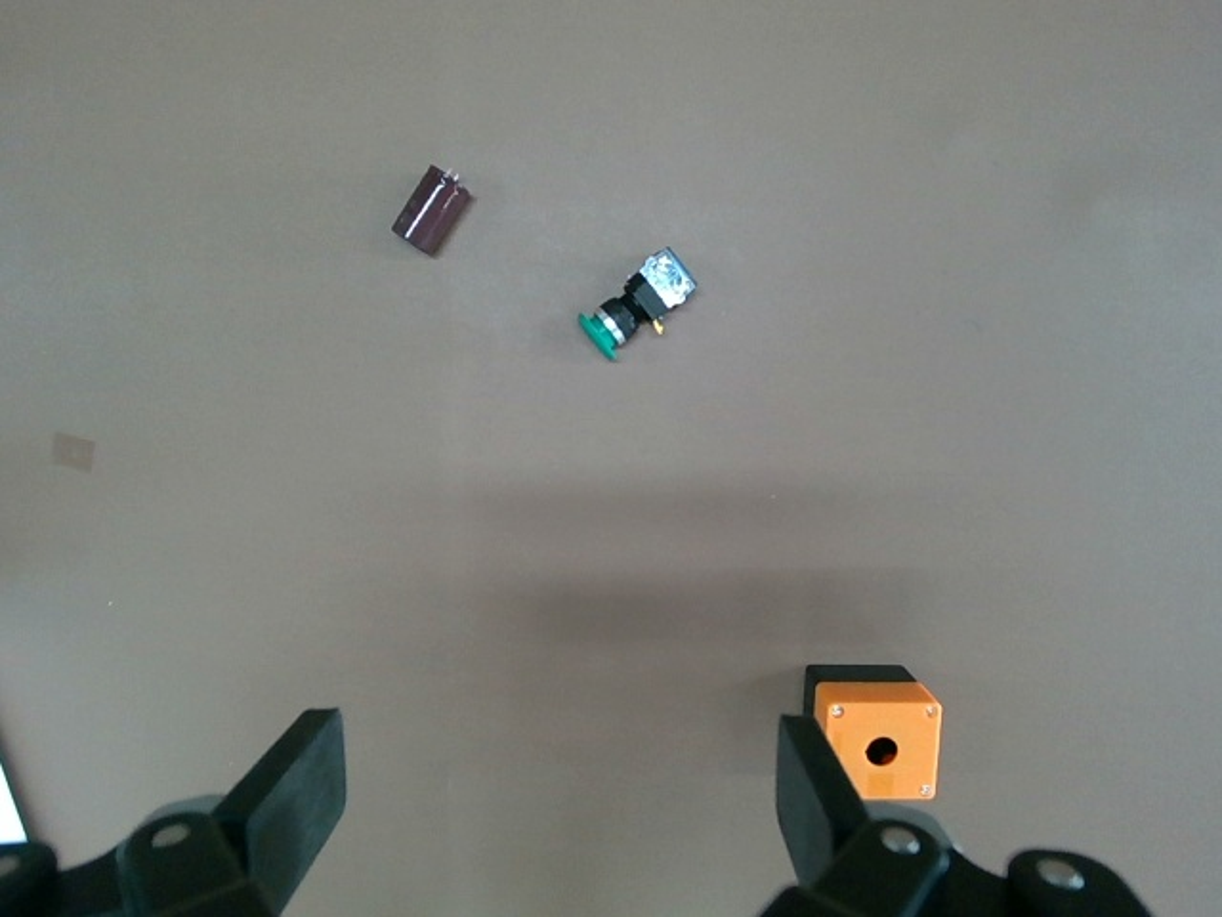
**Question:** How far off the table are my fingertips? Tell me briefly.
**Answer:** The tips are 37.4 cm up.

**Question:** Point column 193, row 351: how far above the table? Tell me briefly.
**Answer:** Its height is 0.0 cm.

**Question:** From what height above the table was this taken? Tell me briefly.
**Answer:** The camera is at 52.7 cm.

